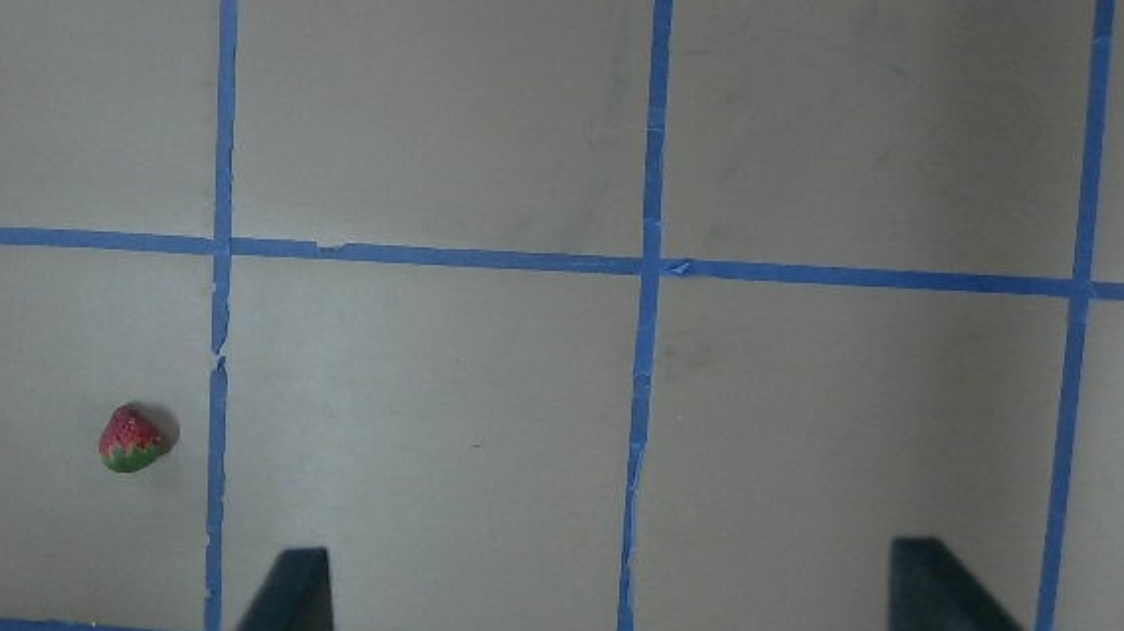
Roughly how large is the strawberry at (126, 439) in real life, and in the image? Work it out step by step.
True size ≈ 3.3 cm
Edges: (110, 420), (148, 465)
Size in pixels = √((148 − 110)² + (465 − 420)²) = 59 px
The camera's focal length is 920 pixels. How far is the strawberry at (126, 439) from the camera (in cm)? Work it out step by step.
Distance = focal length × true size ÷ size in pixels = 920 × 3.3 ÷ 59 = 51.5 cm
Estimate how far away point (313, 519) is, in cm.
53.8
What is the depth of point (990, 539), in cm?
52.1
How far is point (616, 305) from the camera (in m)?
0.521
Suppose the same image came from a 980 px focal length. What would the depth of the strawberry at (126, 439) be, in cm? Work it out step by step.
Distance = focal length × true size ÷ size in pixels = 980 × 3.3 ÷ 59 = 54.8 cm
